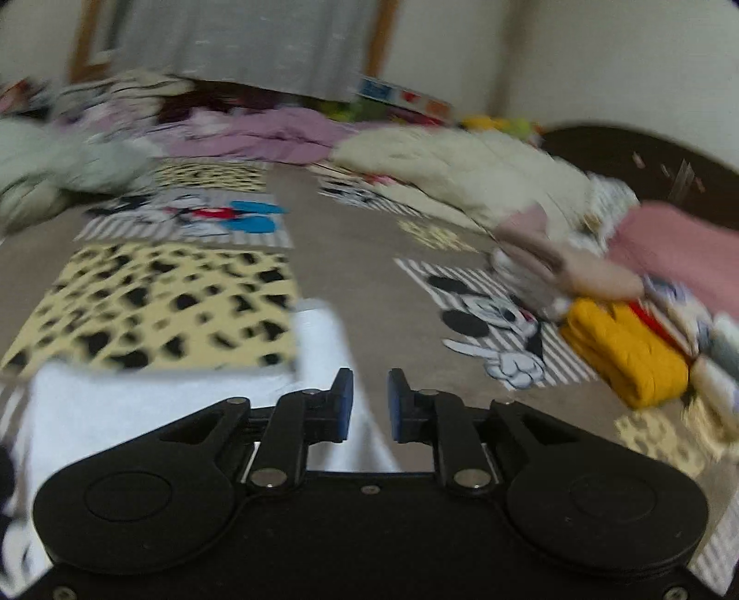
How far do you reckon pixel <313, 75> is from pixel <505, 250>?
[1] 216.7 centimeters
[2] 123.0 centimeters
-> 2
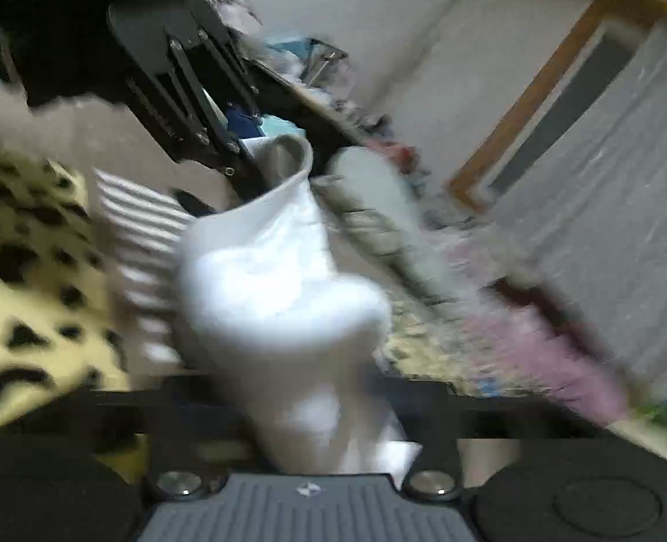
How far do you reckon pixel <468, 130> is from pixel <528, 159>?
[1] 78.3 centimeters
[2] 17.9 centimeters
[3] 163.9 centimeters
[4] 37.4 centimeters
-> 4
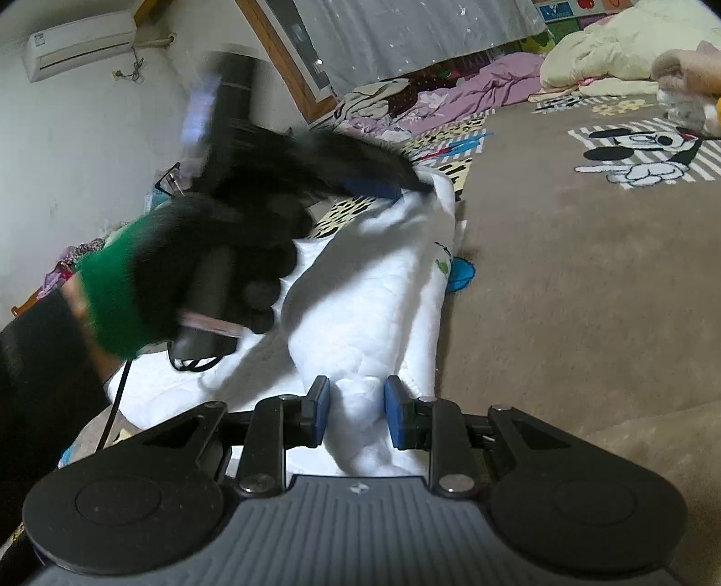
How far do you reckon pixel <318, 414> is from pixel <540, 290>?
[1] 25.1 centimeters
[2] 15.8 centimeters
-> 2
